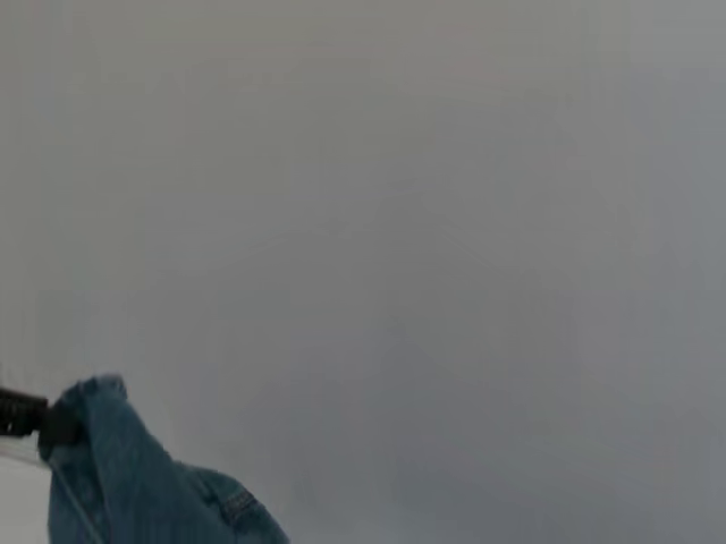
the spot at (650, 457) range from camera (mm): 375
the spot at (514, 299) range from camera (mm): 406
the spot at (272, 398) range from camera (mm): 518
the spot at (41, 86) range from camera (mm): 571
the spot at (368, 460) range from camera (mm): 481
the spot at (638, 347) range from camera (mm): 373
